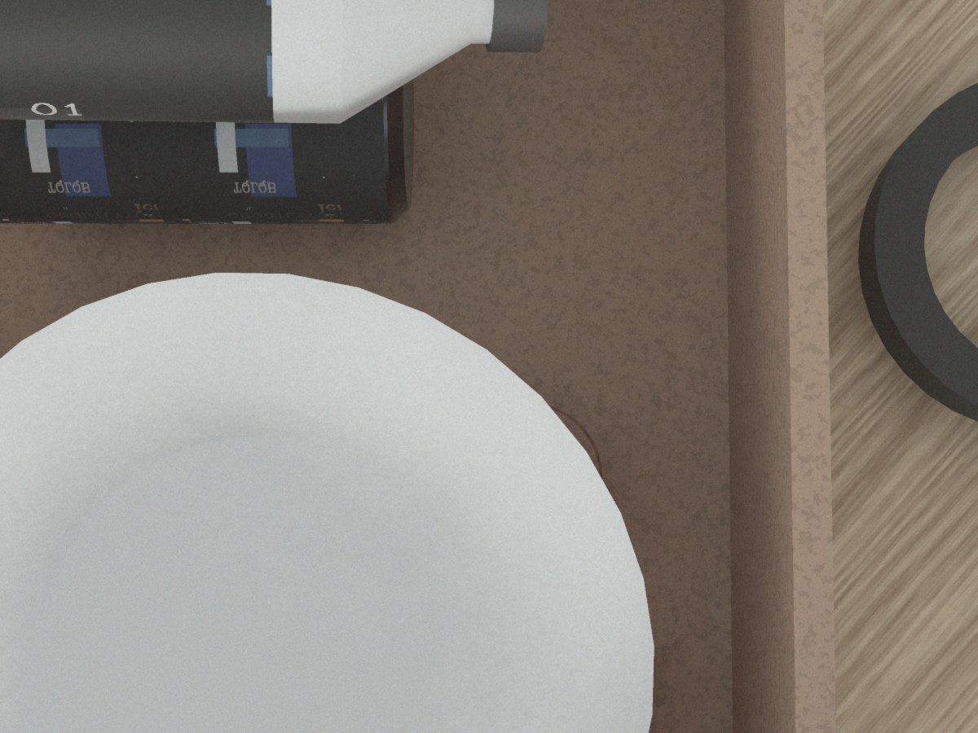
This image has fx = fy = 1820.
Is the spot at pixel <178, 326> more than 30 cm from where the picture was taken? yes
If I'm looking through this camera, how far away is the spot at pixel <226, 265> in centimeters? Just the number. 54.5
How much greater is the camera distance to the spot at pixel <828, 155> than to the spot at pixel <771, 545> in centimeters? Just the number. 9.8
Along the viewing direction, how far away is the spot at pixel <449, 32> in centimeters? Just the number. 44.4
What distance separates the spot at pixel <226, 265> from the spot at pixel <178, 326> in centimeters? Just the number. 12.0
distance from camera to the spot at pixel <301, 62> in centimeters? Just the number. 42.7
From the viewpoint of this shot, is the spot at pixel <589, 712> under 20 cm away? no
